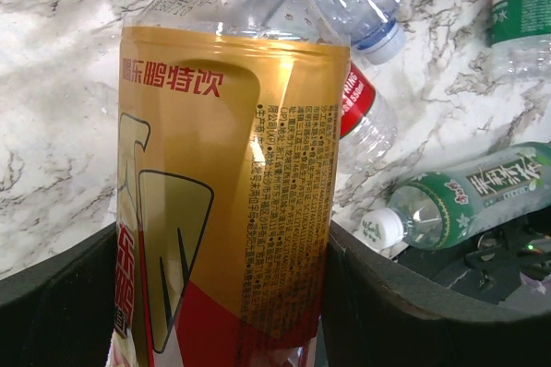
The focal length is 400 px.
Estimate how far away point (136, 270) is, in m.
0.107
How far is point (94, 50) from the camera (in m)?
0.250
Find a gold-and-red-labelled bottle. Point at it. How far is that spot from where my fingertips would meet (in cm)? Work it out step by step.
Where the fingertips would meet: pixel (220, 227), depth ≈ 14.9 cm
Gold-and-red-labelled bottle: pixel (233, 201), depth ≈ 9.4 cm
Forward = object depth − fingertip depth = 9.4 − 14.9 = -5.5 cm
Right of the fingertips ≈ 0.6 cm
Down from the fingertips ≈ -1.3 cm
Total distance = √(forward² + right² + down²) = √((-5.5)² + 0.6² + (-1.3)²) = 5.7 cm
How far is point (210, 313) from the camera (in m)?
0.099
